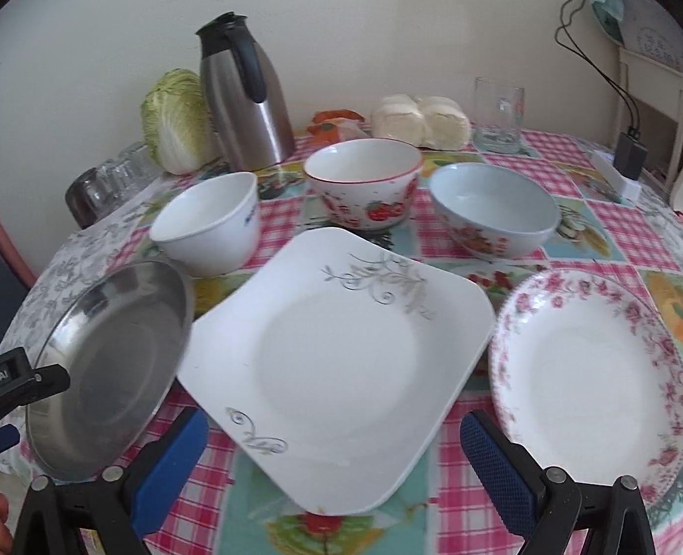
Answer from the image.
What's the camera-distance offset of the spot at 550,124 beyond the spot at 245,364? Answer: 31.6 centimetres
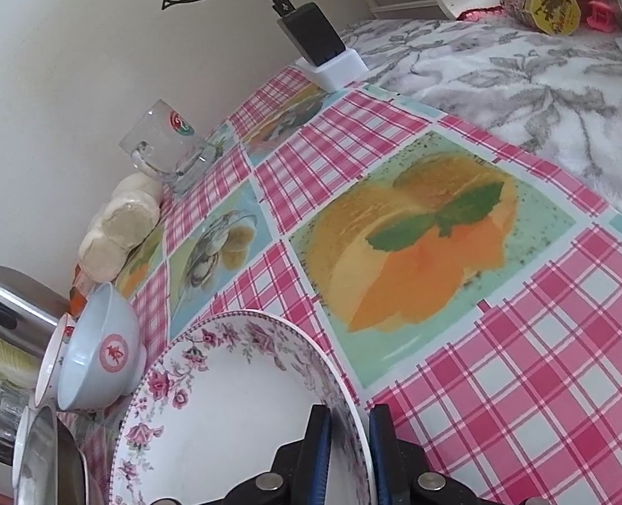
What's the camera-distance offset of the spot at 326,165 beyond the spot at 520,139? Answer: 9.3 centimetres
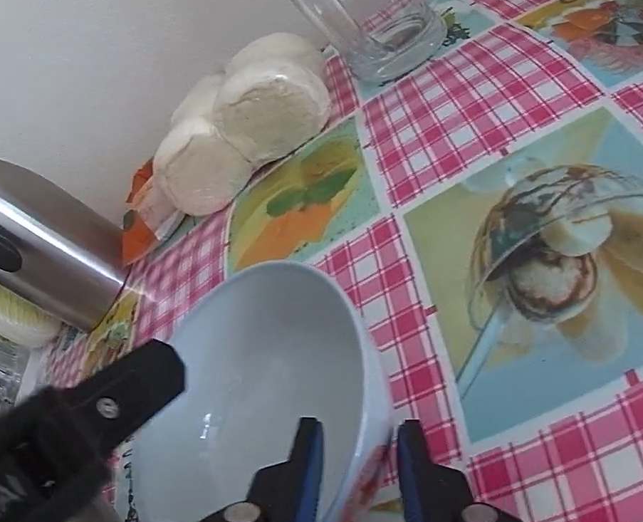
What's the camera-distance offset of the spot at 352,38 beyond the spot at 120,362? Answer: 17.1 centimetres
